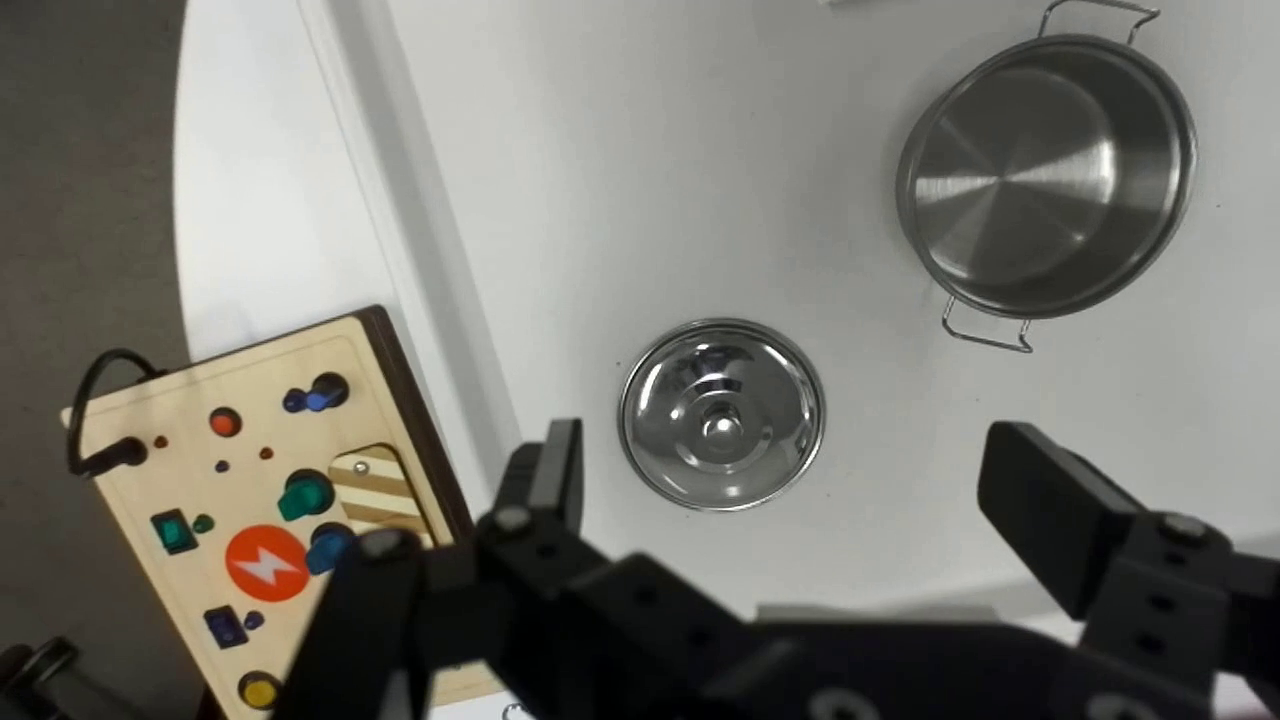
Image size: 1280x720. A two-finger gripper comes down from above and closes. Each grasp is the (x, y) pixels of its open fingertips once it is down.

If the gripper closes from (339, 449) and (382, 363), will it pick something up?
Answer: No

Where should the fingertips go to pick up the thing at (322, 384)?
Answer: [[313, 418], [346, 359]]

